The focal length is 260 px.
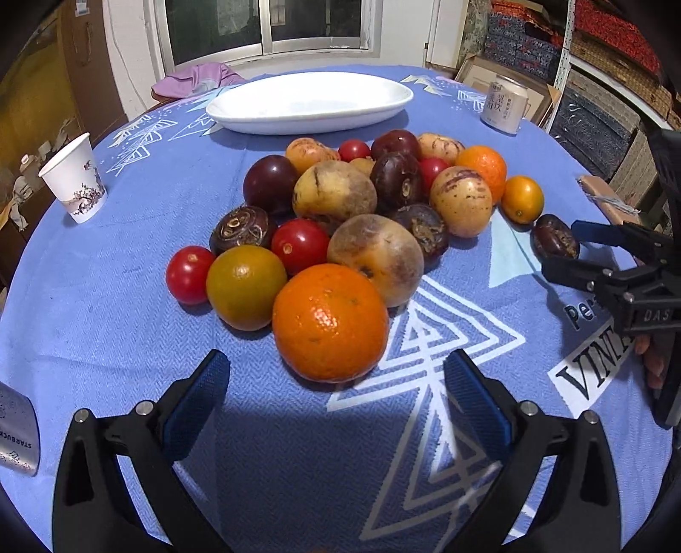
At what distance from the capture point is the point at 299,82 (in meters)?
0.330

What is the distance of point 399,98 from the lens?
268 millimetres

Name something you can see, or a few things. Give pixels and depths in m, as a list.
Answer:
- orange (330,320): 0.084 m
- white oval dish (310,102): 0.298 m

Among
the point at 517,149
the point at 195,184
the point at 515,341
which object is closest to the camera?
the point at 515,341

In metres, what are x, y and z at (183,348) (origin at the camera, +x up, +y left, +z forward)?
(-0.035, 0.078, 0.114)

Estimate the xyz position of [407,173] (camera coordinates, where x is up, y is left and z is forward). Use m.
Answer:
(0.066, -0.044, 0.149)

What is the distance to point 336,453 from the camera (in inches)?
3.49

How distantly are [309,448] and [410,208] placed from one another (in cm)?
13.1

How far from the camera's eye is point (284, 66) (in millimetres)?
977

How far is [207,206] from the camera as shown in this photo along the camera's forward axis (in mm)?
175

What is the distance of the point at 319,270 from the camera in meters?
0.095

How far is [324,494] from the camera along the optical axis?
3.06 inches

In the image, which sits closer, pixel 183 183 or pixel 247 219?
pixel 247 219

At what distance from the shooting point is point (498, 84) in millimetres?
243

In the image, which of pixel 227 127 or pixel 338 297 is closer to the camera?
pixel 338 297

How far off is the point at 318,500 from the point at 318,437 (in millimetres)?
28

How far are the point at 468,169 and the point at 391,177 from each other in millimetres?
48

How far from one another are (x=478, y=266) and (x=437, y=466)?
115 millimetres
